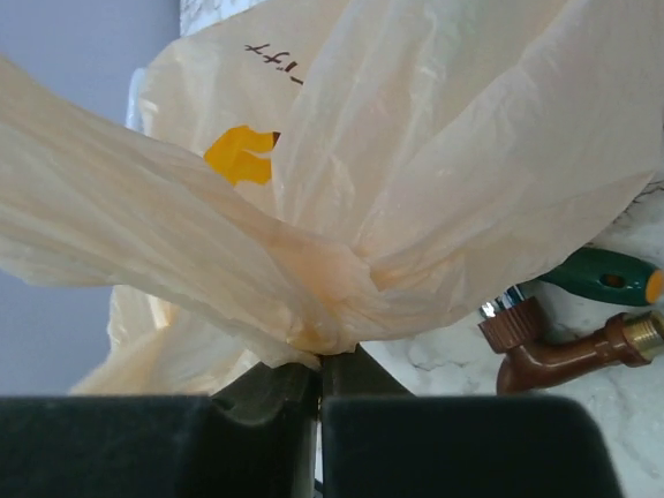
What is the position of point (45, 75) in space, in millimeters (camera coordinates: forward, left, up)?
(684, 426, 258)

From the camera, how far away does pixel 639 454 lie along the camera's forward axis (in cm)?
23.1

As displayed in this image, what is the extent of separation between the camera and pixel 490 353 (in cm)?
30.1

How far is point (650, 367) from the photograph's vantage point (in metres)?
0.227

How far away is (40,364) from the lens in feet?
2.221

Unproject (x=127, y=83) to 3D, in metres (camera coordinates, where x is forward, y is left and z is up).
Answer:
(0.753, 0.336, 0.271)

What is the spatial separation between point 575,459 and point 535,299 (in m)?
0.252

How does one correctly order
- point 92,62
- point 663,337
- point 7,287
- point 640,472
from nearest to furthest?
point 663,337, point 640,472, point 7,287, point 92,62

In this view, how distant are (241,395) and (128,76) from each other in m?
0.808

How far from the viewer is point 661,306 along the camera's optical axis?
22.4cm

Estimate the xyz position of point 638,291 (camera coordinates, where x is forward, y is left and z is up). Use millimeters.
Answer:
(211, -147, -20)

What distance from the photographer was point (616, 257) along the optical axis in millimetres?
222

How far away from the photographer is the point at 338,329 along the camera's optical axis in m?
0.118

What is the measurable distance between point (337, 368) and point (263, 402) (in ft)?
0.074

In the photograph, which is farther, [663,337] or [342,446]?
[663,337]

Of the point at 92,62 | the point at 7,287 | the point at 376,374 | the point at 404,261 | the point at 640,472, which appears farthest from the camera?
the point at 92,62

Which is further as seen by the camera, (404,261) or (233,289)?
(404,261)

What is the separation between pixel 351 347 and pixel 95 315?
728 mm

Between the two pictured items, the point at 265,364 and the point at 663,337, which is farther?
the point at 663,337

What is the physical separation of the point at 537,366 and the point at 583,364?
2.4 centimetres

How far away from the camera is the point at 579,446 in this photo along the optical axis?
31 mm

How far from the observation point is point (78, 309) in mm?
708

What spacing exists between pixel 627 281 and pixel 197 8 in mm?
704
